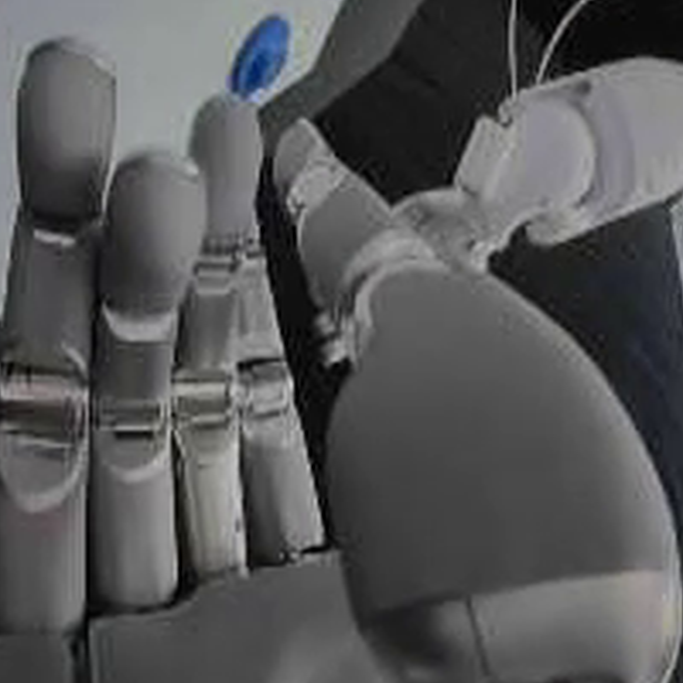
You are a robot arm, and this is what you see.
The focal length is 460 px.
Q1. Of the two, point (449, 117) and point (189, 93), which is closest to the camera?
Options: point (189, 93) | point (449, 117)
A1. point (189, 93)

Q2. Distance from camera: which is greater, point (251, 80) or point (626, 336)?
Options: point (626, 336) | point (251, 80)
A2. point (626, 336)

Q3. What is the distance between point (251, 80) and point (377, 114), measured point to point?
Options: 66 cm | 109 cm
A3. 109 cm

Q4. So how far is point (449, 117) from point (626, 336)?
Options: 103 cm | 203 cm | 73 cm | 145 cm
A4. 103 cm

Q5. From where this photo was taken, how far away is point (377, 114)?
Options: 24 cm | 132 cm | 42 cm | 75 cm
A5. 132 cm

